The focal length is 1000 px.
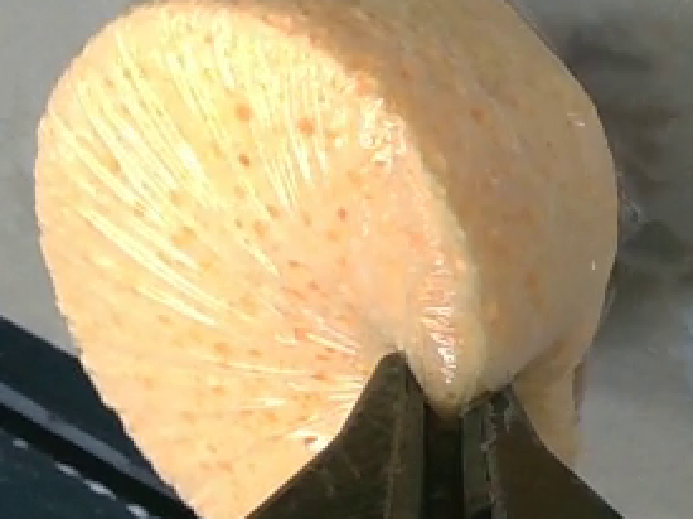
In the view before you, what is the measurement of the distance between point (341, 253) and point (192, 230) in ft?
0.09

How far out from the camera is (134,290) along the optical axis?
16.3cm

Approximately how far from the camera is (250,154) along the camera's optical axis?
138mm

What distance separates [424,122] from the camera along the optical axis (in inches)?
4.81

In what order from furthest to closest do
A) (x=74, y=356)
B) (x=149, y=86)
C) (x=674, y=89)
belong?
(x=74, y=356), (x=674, y=89), (x=149, y=86)

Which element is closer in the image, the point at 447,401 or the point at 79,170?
the point at 447,401

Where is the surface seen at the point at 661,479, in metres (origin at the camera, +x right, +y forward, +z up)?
(0.072, 0.221, -0.051)

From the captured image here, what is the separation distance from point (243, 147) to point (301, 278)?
0.02 m

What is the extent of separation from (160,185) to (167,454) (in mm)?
49

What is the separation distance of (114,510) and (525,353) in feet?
0.76

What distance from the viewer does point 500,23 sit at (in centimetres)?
14.2

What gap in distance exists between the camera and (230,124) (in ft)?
0.46

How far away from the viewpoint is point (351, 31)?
127 mm

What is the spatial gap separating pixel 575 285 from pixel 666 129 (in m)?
0.07

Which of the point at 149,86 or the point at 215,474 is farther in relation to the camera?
the point at 215,474

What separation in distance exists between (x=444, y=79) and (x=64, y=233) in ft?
0.24

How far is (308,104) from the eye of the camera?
12.9 centimetres

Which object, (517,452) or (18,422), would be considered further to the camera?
(18,422)

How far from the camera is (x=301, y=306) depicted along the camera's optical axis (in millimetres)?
142

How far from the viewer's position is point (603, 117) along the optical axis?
203 millimetres

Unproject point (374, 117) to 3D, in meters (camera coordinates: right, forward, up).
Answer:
(0.004, 0.123, 0.018)

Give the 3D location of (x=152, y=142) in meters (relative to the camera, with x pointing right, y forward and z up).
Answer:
(-0.028, 0.149, 0.017)

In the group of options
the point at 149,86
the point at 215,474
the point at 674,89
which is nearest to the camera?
the point at 149,86
